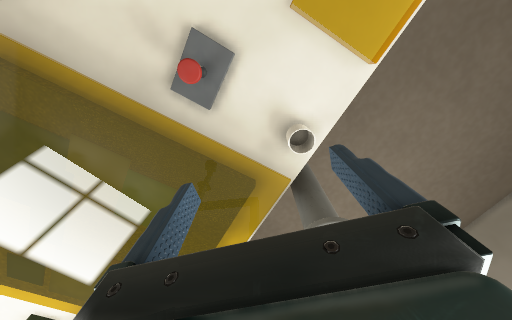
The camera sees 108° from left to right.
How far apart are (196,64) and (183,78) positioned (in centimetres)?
3.6

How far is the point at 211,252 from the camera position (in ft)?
0.21

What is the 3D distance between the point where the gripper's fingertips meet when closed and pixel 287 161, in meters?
0.40

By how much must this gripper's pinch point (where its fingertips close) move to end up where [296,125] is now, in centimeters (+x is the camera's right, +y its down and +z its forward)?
(9.9, -10.0, 32.4)

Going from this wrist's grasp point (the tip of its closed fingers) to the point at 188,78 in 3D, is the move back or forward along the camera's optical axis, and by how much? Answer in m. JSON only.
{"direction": "forward", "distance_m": 0.200}

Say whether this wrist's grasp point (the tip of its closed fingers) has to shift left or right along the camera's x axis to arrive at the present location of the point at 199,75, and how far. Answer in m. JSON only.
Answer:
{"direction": "left", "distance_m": 0.109}

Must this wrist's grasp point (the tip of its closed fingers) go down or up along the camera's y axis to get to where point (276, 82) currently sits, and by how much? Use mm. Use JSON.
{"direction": "up", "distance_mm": 198}

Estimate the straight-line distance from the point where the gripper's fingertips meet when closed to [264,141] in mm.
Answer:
367

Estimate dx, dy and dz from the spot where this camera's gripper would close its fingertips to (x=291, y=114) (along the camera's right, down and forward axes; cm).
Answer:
(8.7, -12.9, 33.0)

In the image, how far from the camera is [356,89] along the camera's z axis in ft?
1.50

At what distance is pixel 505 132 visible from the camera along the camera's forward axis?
1325mm

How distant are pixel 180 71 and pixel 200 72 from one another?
0.119 feet

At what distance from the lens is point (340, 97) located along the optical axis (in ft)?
1.53

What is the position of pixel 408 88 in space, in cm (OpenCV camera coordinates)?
(97.6, -45.8, 120.6)

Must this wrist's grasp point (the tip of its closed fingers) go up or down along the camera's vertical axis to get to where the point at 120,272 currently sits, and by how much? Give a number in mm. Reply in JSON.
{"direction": "down", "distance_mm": 28}

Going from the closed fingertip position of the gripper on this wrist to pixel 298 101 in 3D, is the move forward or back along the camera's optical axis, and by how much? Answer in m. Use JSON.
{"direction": "forward", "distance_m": 0.317}

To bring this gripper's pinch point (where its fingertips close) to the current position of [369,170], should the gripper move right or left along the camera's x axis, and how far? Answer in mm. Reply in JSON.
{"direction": "right", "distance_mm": 57}

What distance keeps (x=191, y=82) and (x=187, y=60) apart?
0.04 metres

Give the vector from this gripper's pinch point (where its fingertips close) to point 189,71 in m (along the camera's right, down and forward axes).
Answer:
(-0.126, -0.176, 0.195)

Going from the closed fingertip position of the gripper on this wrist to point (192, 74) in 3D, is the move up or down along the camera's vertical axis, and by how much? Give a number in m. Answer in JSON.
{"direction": "up", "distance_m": 0.171}
